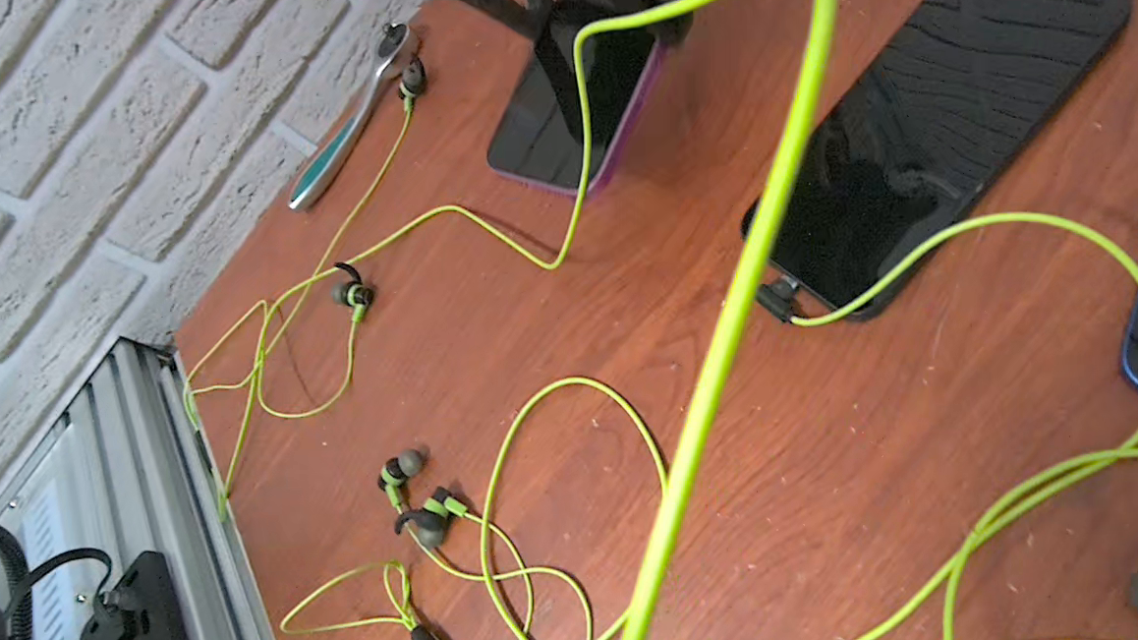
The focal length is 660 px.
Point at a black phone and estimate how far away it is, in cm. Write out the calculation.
Pixel: (1015, 25)
Edge pixels: (871, 63), (1000, 171)
Apparent span = sqrt((1000 - 871)^2 + (171 - 63)^2) = 168 px
Real span ≈ 6.8 cm
Distance from the camera = focal length * real span / apparent span = 660 * 6.8 / 168 = 26.7 cm
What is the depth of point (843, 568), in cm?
21.6
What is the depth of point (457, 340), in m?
0.34
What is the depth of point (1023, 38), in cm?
24.5
